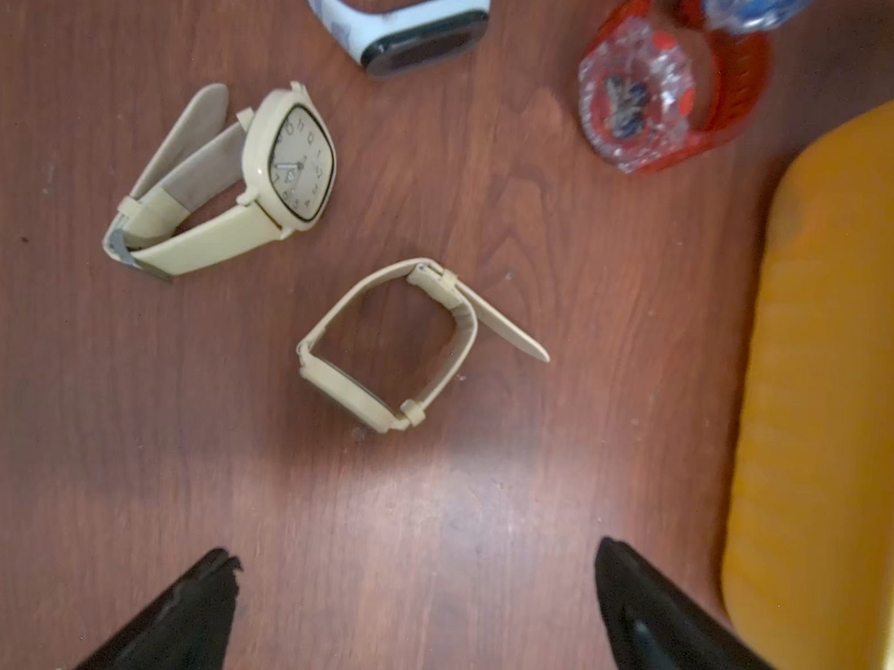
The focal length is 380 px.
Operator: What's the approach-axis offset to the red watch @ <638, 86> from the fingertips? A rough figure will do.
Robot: ~8 centimeters
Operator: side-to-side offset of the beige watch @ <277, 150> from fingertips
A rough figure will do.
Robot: 4 centimeters left
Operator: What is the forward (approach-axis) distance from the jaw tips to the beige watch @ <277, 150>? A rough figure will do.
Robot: ~6 centimeters
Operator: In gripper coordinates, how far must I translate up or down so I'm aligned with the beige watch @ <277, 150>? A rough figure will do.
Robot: 8 centimeters up
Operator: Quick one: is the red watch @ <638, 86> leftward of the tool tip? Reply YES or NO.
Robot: NO
